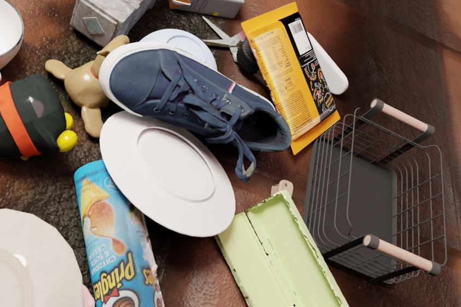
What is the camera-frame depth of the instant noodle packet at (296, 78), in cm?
82.6
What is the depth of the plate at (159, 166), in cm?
65.5
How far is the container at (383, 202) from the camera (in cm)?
75.0
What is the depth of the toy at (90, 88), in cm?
68.5
